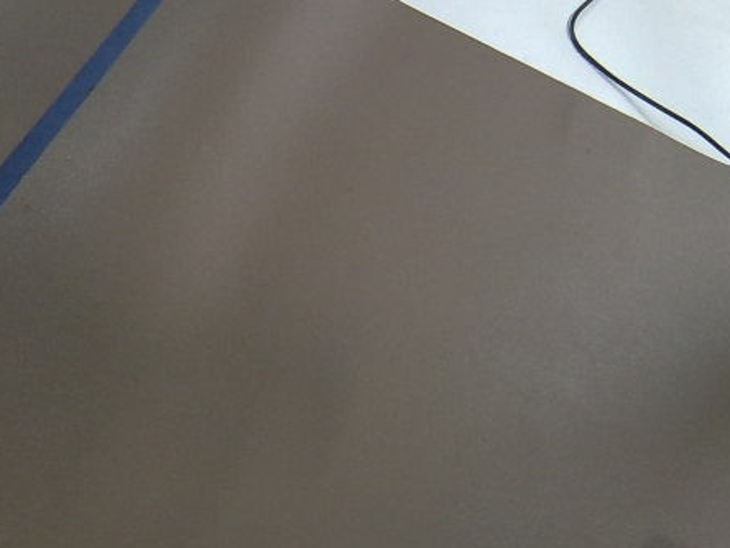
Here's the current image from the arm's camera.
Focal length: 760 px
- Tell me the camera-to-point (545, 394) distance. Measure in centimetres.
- 31.4 centimeters
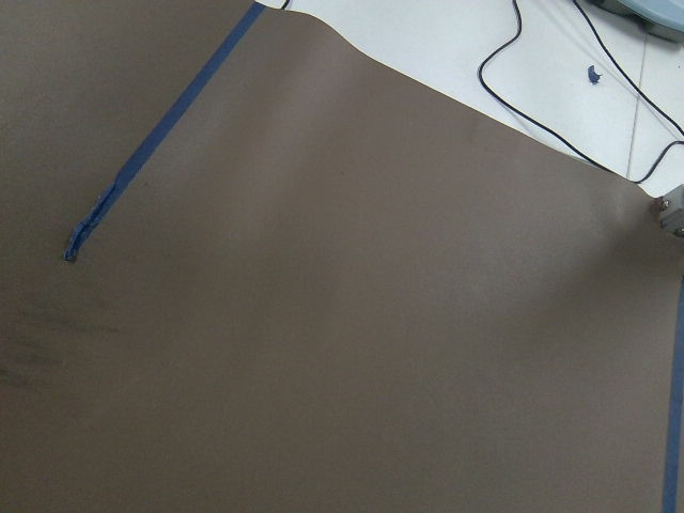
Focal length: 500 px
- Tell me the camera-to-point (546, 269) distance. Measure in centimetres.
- 36.2 centimeters
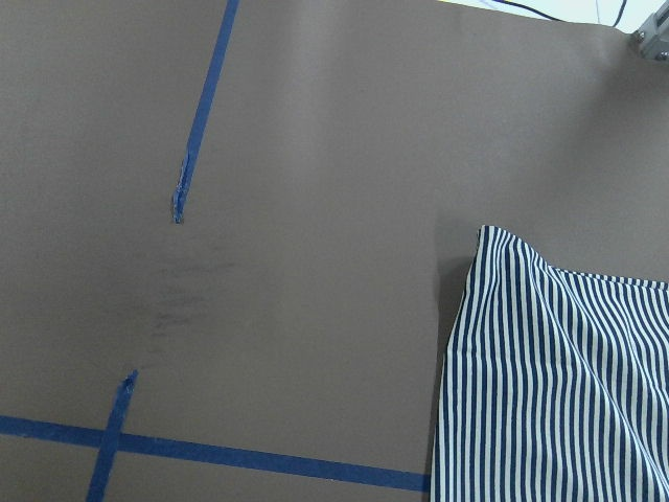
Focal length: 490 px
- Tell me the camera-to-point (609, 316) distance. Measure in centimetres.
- 34.7 centimeters
